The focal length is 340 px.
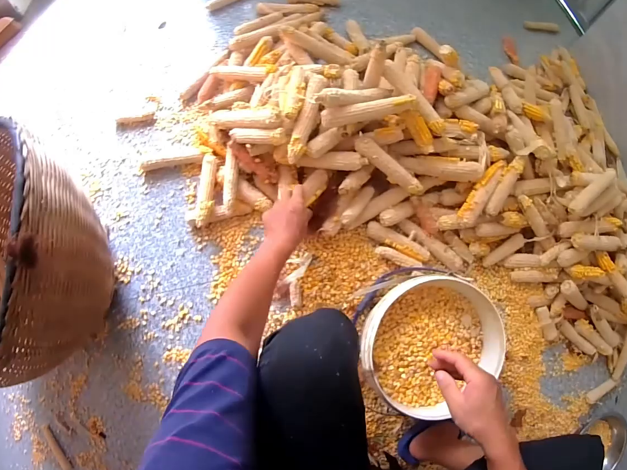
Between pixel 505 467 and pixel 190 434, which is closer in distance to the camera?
pixel 190 434

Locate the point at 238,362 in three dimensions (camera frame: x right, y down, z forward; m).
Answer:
(-0.081, 0.130, 0.331)

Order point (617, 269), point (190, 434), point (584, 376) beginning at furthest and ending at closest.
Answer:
point (584, 376), point (617, 269), point (190, 434)

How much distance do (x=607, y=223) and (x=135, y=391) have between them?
1.283 meters

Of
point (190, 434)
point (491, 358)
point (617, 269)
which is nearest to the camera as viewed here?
point (190, 434)

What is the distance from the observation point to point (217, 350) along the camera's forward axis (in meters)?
0.340

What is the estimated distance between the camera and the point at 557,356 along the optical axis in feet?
2.431

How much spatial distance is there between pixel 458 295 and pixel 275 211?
0.382 m

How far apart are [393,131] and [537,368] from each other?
2.422ft

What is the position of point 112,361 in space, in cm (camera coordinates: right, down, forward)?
(-54.4, 32.0, 74.3)

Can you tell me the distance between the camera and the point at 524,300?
2.496 feet

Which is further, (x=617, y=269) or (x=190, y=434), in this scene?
(x=617, y=269)

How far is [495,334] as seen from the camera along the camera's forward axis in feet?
1.782

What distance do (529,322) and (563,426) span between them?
39.2cm

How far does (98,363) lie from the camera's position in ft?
2.441

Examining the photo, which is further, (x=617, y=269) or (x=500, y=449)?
(x=617, y=269)

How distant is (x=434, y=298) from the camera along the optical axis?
0.588 meters

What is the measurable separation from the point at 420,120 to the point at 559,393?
86.5 cm

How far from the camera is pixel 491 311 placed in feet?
1.795

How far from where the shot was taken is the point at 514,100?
2.439ft

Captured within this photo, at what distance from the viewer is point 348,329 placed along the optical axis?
383 mm

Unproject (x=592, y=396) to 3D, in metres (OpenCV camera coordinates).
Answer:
(0.842, 0.511, 0.704)

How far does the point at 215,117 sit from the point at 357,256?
1.570 feet
